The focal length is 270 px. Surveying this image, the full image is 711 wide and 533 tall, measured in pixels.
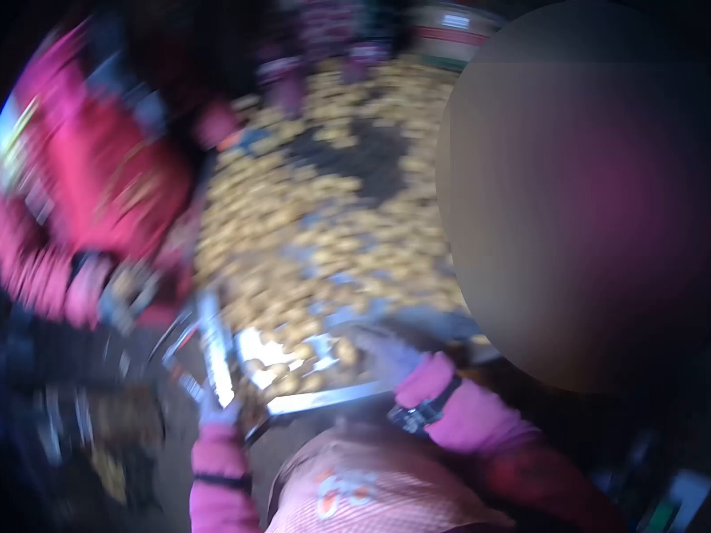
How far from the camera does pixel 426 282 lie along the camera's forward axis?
541 millimetres

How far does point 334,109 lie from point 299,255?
19.02 inches

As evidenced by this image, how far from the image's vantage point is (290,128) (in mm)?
673

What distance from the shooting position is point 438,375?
317 millimetres

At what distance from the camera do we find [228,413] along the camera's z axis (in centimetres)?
36.1

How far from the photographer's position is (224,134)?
0.602 metres

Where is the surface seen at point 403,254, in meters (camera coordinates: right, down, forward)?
(0.097, -0.025, 0.555)

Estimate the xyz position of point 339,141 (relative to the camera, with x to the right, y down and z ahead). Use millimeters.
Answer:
(-49, -331, 670)

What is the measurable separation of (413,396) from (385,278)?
26.3 centimetres

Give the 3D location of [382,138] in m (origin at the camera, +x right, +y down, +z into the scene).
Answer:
(0.068, -0.360, 0.708)

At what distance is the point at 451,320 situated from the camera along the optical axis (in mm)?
517

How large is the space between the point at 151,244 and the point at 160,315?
168mm

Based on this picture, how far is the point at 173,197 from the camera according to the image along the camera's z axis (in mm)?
501

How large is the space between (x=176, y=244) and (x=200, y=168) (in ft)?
0.658

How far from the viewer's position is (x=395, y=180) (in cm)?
63.3

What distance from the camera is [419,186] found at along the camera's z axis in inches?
24.69
